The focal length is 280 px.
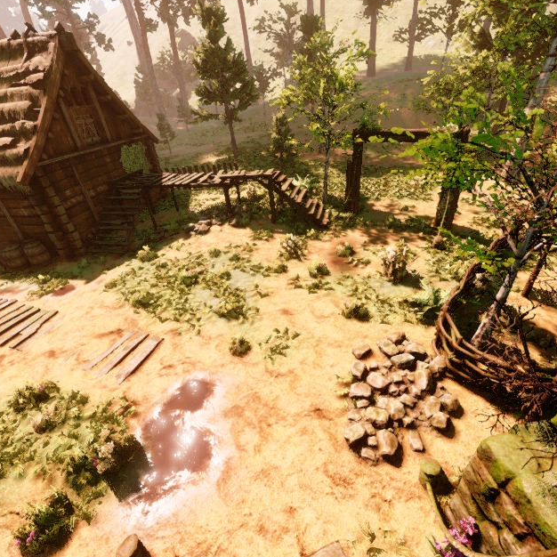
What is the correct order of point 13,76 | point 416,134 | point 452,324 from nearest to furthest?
point 452,324 → point 416,134 → point 13,76

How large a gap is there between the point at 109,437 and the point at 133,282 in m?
5.79

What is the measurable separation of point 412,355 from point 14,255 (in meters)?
14.4

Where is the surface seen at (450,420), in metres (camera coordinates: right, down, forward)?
(3.04, 2.51, 5.04)

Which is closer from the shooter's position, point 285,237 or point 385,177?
point 285,237

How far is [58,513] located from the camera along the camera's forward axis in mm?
4236

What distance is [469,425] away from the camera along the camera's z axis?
4.94 meters

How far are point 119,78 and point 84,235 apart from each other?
73159mm

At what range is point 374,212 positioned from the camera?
13.0 metres

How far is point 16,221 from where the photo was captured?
11690 mm

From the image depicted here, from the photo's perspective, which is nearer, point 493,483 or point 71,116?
point 493,483

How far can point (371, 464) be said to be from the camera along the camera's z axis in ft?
15.0

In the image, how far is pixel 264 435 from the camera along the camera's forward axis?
510 cm

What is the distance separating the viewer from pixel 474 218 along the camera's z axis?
12.0 meters

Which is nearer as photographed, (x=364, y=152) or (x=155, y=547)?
(x=155, y=547)

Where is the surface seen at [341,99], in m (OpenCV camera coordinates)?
(2.75, -7.86, 12.50)

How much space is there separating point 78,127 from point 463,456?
17.2 m

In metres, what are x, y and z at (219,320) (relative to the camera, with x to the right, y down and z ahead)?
(-1.60, 1.15, 7.71)

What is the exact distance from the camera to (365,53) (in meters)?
17.6

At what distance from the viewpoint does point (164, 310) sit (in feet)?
27.0

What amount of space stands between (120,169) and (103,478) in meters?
14.4

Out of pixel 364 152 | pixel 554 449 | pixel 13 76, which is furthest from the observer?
pixel 364 152

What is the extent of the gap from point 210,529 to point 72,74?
1687cm
